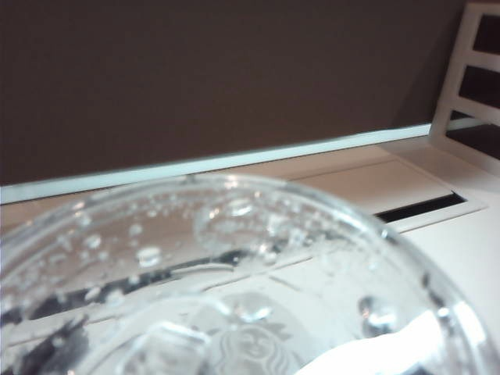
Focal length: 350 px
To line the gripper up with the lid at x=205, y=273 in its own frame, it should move 0.026 m to the left and 0.084 m down.
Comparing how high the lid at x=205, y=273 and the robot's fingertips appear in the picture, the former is higher.
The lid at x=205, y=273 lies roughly 0.144 m from the fingertips.
